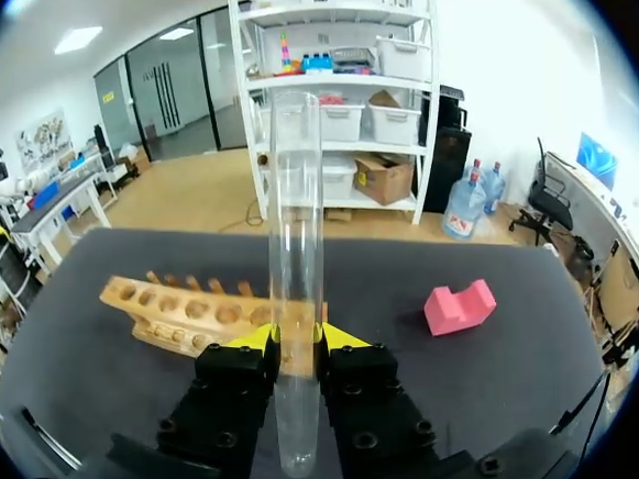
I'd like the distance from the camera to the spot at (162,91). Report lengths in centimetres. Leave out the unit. 238
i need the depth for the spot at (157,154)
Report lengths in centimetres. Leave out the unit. 310
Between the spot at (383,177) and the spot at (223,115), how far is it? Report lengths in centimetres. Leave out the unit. 259
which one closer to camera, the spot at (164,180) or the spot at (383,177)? spot at (383,177)
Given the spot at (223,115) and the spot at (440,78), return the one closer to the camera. spot at (440,78)
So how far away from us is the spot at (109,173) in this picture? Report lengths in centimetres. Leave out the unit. 218
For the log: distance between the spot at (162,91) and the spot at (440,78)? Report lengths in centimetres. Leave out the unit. 361
